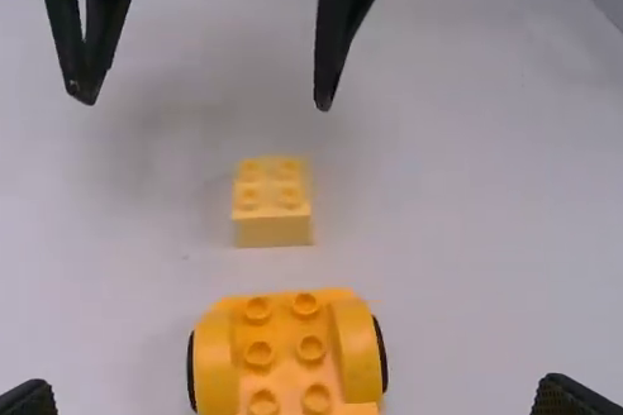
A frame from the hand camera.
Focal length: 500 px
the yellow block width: 0.033 metres
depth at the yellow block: 0.206 metres
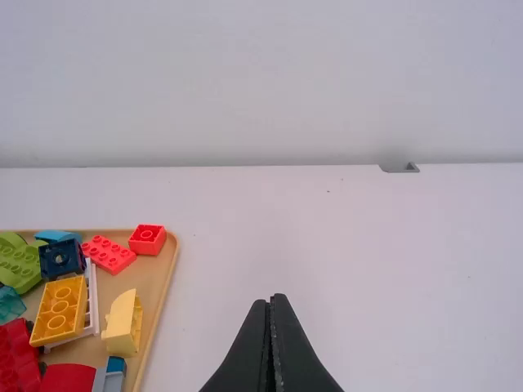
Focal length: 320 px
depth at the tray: 0.332 metres
